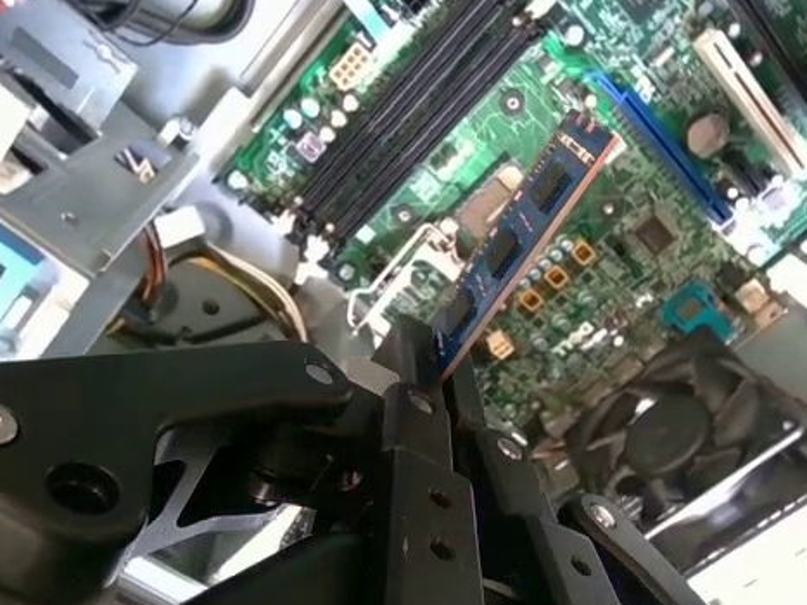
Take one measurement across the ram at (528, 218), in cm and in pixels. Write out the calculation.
Real size ≈ 5.3 cm
Edge pixels: (436, 347), (594, 127)
Size in the image = √((594 - 436)² + (347 - 127)²) = 271 px
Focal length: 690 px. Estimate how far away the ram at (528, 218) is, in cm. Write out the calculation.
Distance from the camera = focal length × real size / size in the image = 690 × 5.3 / 271 = 13.5 cm
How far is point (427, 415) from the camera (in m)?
0.116
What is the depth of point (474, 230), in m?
0.355
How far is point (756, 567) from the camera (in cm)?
26.9
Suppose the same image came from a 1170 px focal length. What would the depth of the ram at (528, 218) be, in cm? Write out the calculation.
Distance from the camera = focal length × real size / size in the image = 1170 × 5.3 / 271 = 22.9 cm
